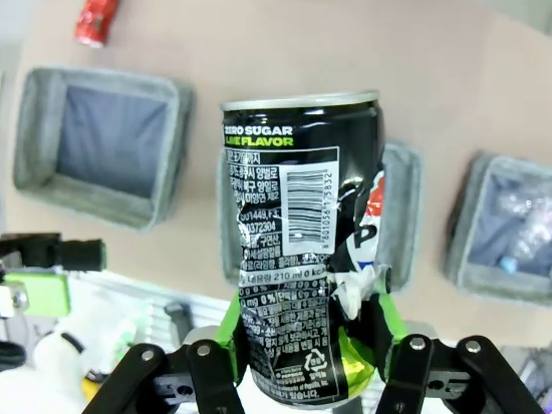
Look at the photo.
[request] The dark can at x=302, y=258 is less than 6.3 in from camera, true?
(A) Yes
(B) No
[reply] A
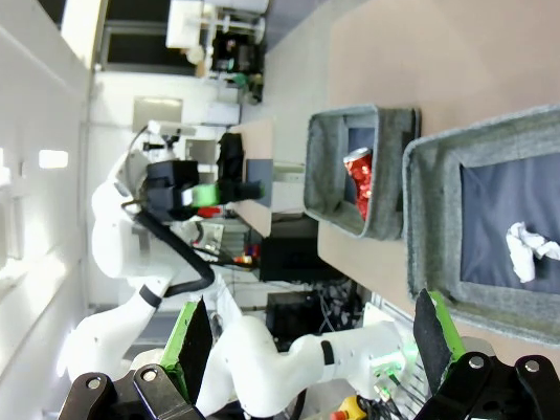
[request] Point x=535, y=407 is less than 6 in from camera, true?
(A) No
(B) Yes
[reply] B
